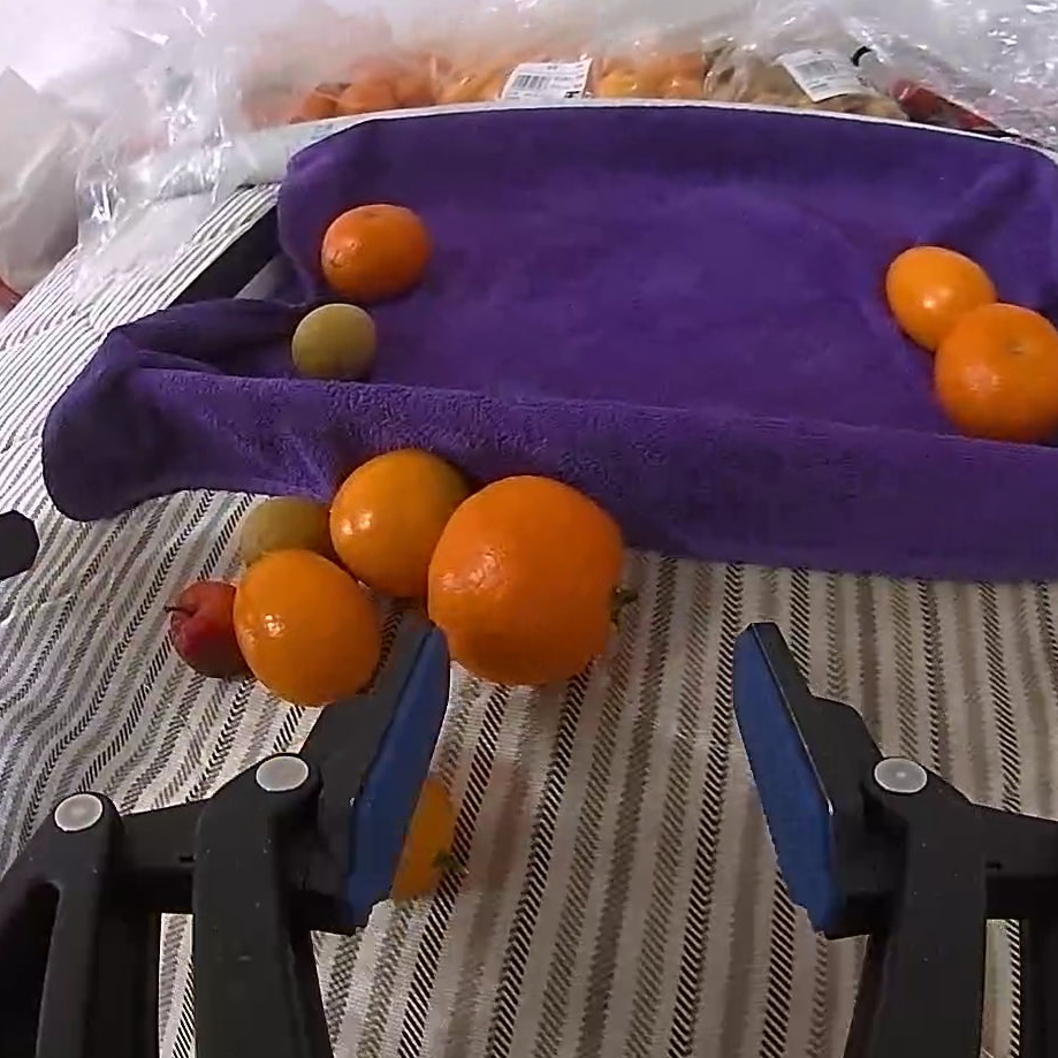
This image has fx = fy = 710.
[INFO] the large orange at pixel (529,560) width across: 3.5 cm
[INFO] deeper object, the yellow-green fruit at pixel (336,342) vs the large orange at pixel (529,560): the yellow-green fruit
